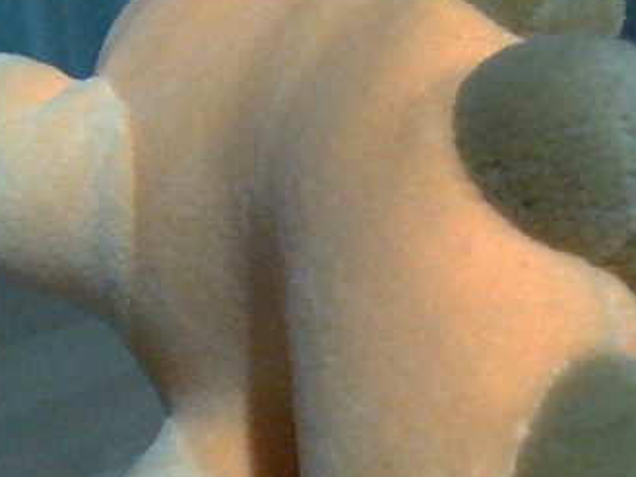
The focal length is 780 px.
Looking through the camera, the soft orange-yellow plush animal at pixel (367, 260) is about 6.7 cm away.
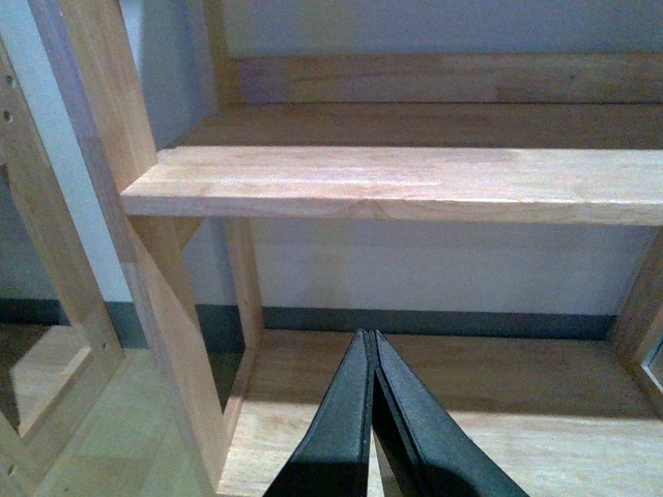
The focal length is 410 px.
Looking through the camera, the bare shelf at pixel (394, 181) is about 30.1 cm away.
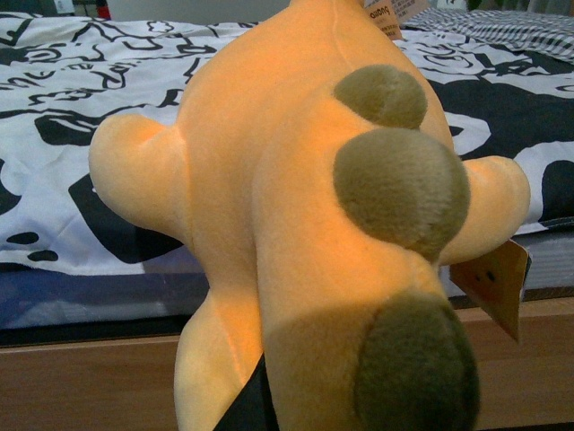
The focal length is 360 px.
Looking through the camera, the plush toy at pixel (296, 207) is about 5.8 cm away.
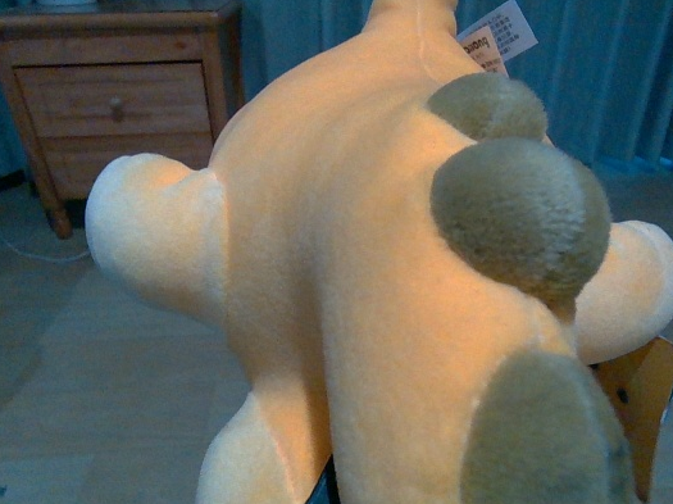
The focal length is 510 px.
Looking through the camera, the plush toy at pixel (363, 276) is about 6.7 cm away.
